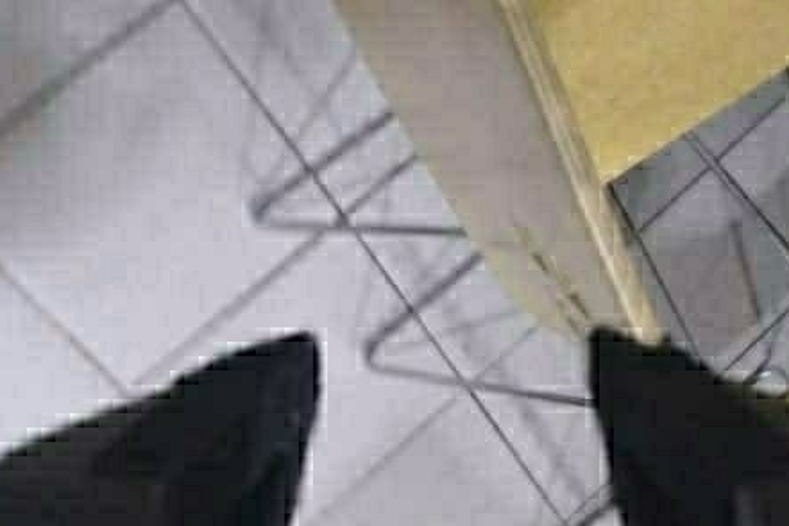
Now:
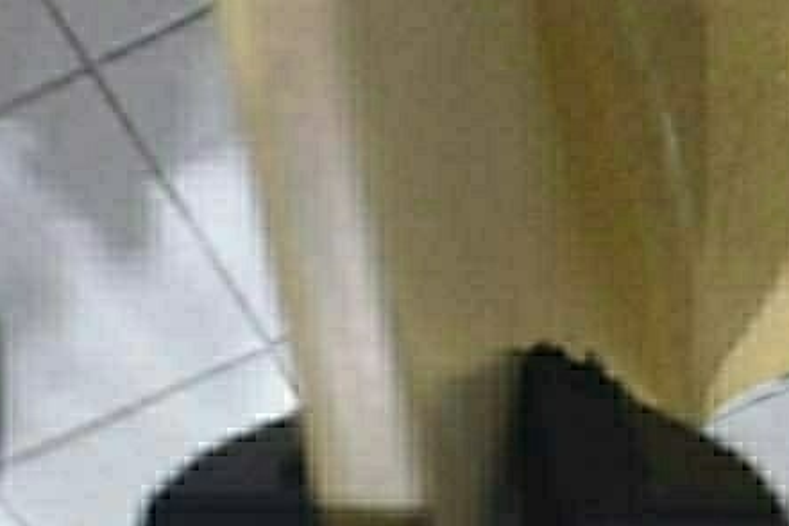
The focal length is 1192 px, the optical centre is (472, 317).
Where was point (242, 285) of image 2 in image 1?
[82, 334]
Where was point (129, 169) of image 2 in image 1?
out of view
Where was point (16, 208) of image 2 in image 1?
out of view
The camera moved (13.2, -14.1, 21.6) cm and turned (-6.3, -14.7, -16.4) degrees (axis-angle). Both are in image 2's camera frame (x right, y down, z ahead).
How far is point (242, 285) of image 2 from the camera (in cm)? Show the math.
Same point in image 1: (82, 334)
Lens distortion: small
Without the rotation = (82, 334) rotated by (6.3, 14.7, 16.4) degrees = (424, 142)
Disparity in x = 424 - 242 = 182 px
Pixels from centre = 424 - 472 = -48 px
Depth = (focal length * move right - pixels from centre * move ahead) / disparity = (1192 * 13.2 - (-48) * 21.6) / 182 = (15734.4 - (-1036.8)) / 182 = 16771.2 / 182 = 92.1 cm
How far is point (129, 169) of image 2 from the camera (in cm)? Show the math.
Same point in image 1: out of view, so can't triangulate
Depth ~ 84.8 cm
